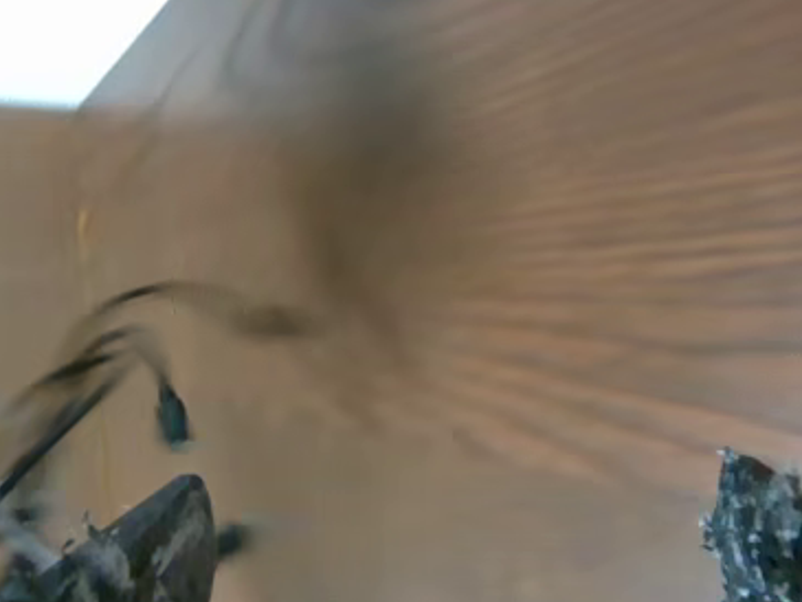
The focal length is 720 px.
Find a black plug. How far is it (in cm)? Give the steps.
Pixel: (172, 416)
Edge pixels: (164, 383), (179, 449)
Size in pixels = √((179 − 164)² + (449 − 383)²) = 68 px
Real size ≈ 6.7 cm
Depth = focal length × real size ÷ size in pixels = 720 × 6.7 ÷ 68 = 70.9 cm
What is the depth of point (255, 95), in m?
0.496
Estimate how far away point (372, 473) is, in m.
0.409
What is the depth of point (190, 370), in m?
0.648
